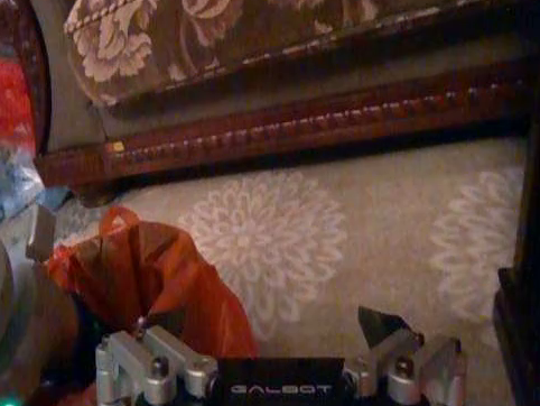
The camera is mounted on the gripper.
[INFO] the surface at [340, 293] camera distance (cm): 67.4
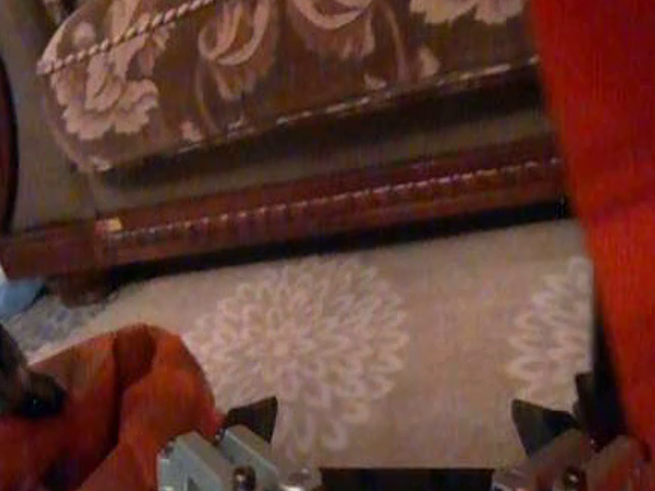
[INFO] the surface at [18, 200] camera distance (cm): 106.3
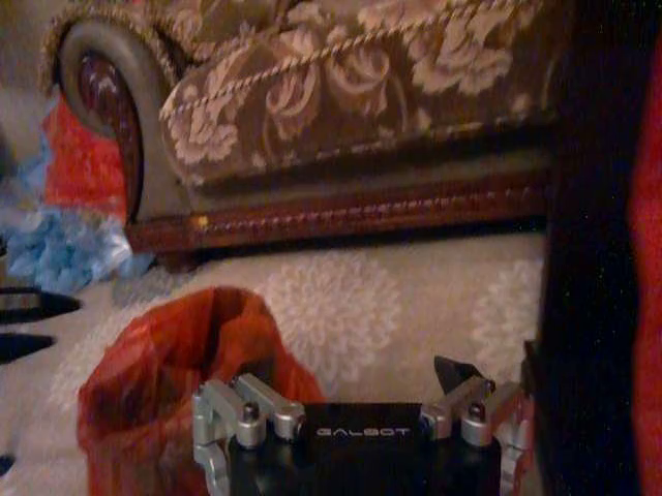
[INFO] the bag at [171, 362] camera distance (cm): 45.4
